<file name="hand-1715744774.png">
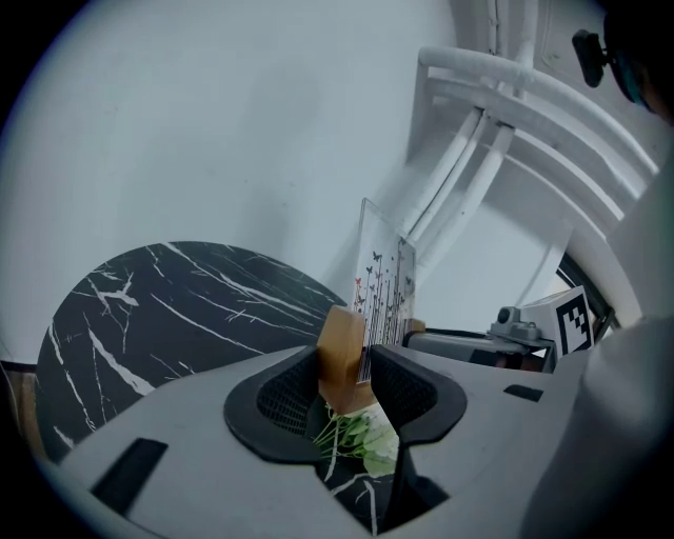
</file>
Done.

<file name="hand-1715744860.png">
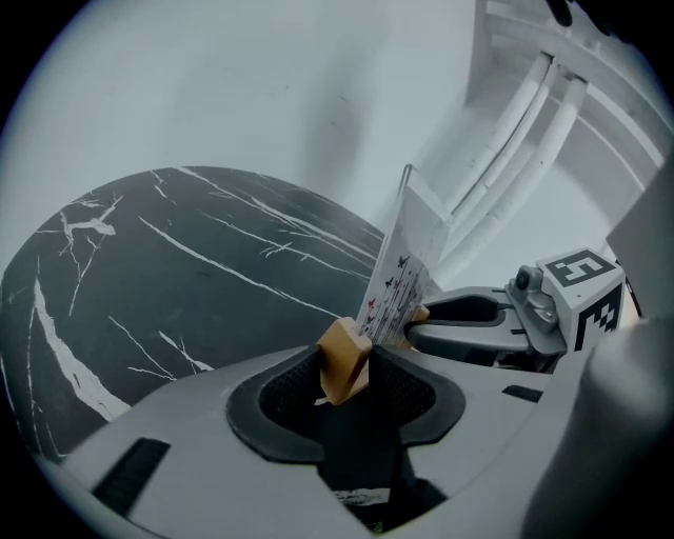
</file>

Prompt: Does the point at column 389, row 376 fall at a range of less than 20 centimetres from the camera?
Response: Yes

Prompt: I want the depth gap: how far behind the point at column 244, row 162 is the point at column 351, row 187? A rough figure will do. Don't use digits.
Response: Twenty-six centimetres

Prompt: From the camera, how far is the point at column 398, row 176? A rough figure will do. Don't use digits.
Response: Sixty-eight centimetres

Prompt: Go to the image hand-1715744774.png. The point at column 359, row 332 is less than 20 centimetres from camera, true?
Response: Yes

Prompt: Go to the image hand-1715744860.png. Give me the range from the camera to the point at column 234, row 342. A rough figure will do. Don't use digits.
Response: Ten centimetres

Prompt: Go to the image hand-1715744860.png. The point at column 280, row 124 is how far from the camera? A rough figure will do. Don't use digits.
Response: Thirty centimetres

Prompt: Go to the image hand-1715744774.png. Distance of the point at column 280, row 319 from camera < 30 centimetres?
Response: No

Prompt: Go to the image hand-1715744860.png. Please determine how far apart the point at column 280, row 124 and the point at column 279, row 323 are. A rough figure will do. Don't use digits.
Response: Forty-four centimetres

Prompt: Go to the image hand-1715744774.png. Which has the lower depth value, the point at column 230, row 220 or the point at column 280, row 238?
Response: The point at column 230, row 220

